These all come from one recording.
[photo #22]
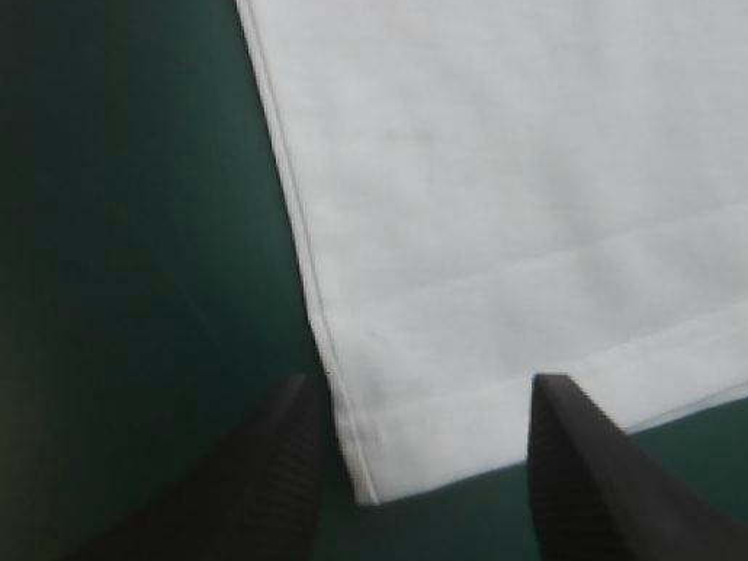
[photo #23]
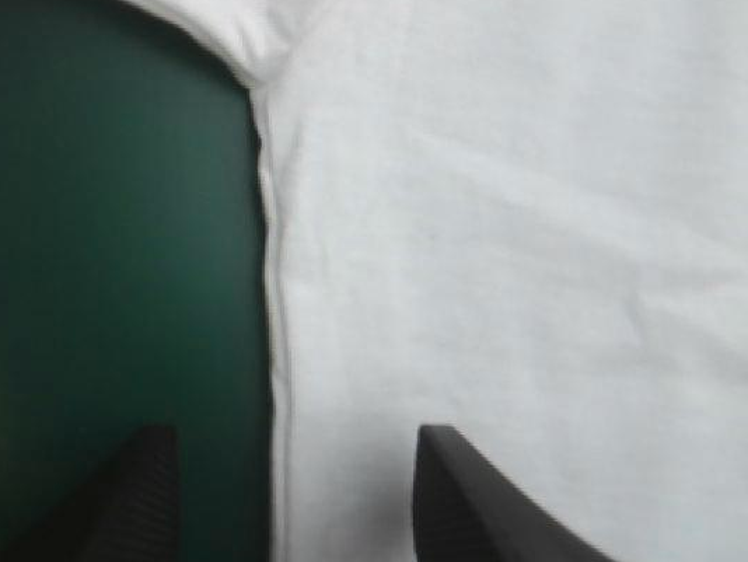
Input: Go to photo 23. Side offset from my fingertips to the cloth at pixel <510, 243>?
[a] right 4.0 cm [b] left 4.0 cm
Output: [a]
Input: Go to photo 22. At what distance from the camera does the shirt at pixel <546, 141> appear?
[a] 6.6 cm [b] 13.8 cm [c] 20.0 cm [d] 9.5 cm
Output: [c]
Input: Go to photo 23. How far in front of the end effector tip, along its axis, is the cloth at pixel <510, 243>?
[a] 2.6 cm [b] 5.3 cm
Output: [a]
